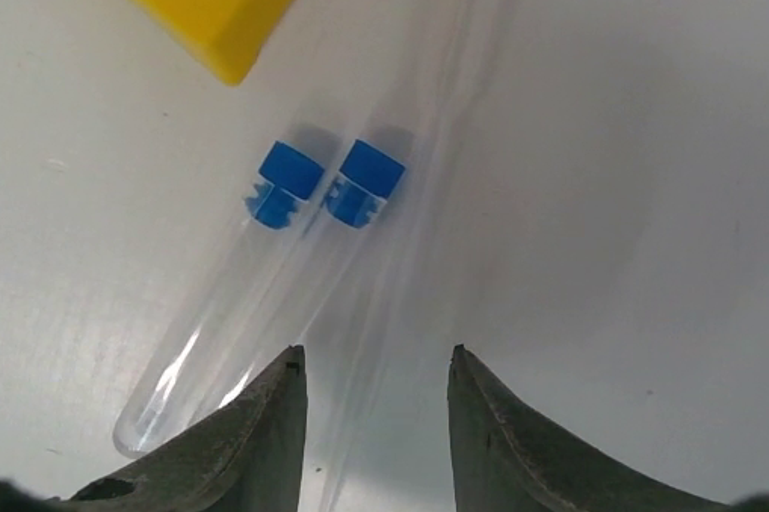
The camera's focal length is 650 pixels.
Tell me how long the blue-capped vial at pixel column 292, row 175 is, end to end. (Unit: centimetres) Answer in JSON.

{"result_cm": 1.8}

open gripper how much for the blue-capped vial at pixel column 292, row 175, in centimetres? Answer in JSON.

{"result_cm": 1.1}

